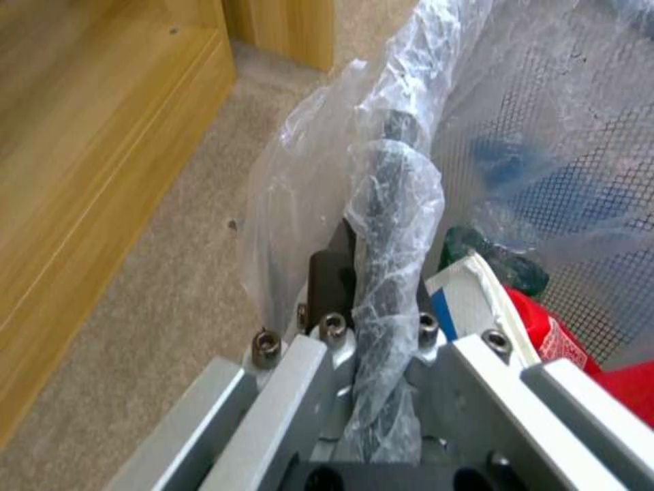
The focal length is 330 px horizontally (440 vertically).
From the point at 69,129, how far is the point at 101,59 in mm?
110

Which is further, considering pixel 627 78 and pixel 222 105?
pixel 222 105

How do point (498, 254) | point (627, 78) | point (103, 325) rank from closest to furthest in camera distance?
point (627, 78), point (498, 254), point (103, 325)

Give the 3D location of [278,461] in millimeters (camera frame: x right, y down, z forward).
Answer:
(-10, 32, 66)

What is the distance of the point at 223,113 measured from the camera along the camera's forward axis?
0.566m

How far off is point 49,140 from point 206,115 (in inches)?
8.25

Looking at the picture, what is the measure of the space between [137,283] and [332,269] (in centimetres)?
41.7

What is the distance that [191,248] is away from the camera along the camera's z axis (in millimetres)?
465

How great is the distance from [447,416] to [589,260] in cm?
15.7

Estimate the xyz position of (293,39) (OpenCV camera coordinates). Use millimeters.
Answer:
(-59, -281, 589)

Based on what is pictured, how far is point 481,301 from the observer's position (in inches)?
6.10

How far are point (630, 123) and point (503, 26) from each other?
0.073m

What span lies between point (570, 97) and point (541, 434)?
0.156 m

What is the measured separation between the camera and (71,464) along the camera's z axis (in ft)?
1.179

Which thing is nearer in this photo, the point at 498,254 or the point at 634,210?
the point at 634,210

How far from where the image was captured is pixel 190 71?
1.621 ft

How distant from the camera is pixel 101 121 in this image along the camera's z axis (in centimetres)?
44.7

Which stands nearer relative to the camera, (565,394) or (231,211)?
(565,394)

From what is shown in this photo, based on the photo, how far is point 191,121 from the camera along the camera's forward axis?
20.30 inches

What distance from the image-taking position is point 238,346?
411 millimetres

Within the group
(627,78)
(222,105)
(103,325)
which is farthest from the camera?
(222,105)

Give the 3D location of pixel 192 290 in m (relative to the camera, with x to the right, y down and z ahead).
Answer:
(-0.178, 0.042, 0.440)

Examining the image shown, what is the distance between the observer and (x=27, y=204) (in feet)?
1.287
